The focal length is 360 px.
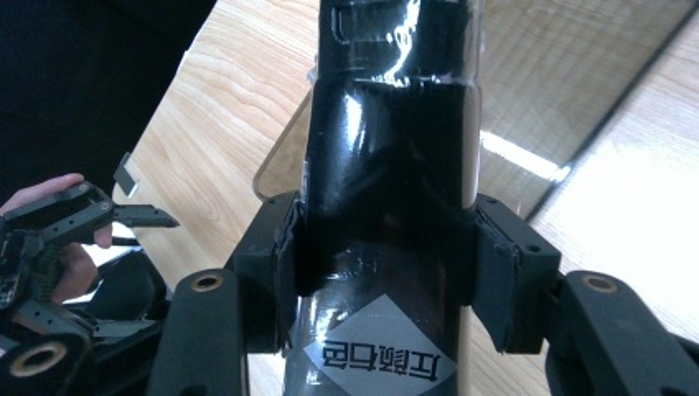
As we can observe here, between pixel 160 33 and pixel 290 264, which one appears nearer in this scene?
pixel 290 264

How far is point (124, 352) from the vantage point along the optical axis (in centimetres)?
5.9

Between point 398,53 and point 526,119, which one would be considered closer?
point 398,53

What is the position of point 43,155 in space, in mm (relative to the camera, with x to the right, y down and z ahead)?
(-864, -118, 1007)

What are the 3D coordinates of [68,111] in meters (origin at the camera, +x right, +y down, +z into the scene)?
(-0.793, -0.243, 1.005)

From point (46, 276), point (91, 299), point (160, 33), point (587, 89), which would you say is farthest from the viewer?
point (160, 33)

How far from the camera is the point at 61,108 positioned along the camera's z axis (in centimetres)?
99.2

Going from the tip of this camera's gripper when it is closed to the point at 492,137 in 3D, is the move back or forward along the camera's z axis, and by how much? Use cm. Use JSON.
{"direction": "forward", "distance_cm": 13.9}

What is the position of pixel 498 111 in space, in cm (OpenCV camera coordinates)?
(10.6, -6.1, 25.2)

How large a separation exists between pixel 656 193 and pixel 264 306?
0.781ft

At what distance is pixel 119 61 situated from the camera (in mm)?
1054

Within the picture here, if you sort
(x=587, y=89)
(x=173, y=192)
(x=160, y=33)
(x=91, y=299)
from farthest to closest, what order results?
(x=160, y=33) > (x=91, y=299) > (x=173, y=192) > (x=587, y=89)

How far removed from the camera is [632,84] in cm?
21.9

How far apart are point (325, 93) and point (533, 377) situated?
0.228 metres

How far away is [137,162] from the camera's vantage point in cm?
44.7

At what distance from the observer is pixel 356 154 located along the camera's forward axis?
0.265 feet

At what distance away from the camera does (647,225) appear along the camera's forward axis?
20.6cm

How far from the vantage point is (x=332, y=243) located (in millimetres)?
84

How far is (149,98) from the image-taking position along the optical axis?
1.154 m

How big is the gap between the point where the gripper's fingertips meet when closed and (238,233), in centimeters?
26.9

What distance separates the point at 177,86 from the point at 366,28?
0.423 m

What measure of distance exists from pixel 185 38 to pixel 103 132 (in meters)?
0.397

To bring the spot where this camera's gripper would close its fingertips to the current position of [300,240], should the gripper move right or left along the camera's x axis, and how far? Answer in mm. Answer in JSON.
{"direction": "left", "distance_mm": 20}

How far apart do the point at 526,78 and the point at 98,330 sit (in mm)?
336

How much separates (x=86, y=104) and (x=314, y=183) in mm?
1241

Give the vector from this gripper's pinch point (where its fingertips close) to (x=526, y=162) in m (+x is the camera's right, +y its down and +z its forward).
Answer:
(0.110, -0.030, 0.127)

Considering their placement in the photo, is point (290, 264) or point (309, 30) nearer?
point (290, 264)
